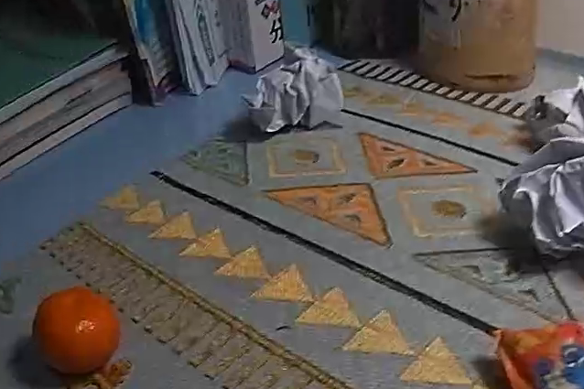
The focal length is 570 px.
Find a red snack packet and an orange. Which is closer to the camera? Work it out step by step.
Red snack packet: at (577, 376), depth ≈ 17.7 cm
Orange: at (79, 331), depth ≈ 22.2 cm
Depths: 17.7 < 22.2
Closer: red snack packet
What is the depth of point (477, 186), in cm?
30.2
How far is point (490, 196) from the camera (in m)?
0.294
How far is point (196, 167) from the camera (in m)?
0.355
